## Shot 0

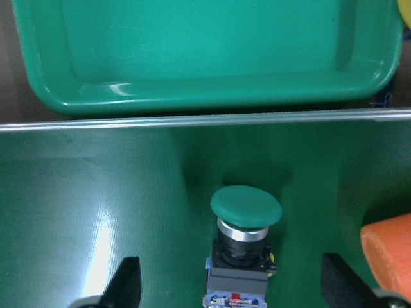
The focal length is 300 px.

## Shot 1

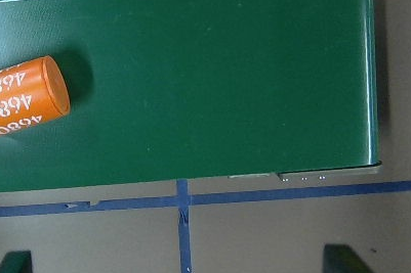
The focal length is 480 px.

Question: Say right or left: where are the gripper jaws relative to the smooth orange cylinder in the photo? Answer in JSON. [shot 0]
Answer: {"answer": "left"}

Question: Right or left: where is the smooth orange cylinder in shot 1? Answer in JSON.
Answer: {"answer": "left"}

